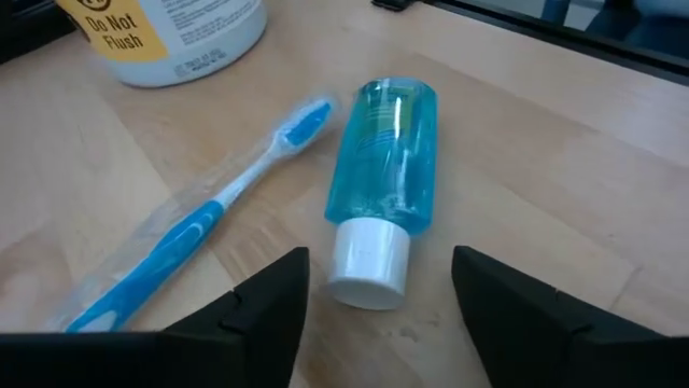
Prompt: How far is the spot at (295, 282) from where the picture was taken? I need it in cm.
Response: 8.6

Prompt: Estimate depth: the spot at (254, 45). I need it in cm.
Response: 20.9

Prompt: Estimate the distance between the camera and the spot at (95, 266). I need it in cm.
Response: 13.0

